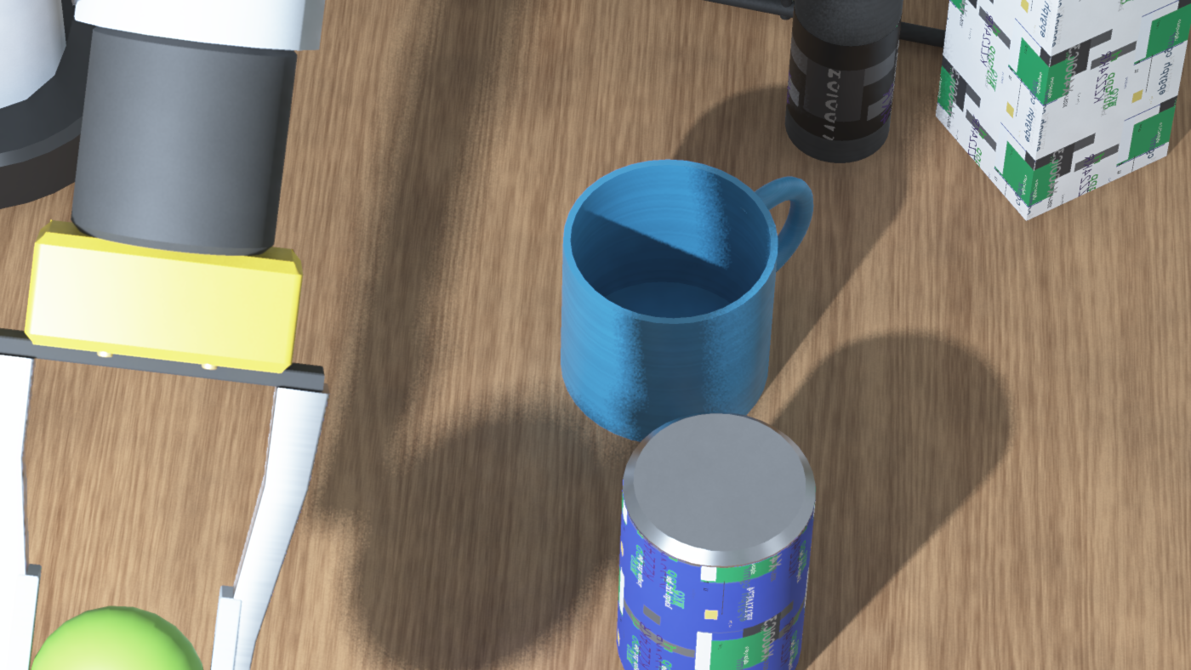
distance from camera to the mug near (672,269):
1.85 meters
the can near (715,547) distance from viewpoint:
1.64 meters
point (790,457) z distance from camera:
1.67 meters
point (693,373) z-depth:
1.77 meters
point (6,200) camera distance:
1.87 meters
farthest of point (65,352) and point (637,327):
point (637,327)
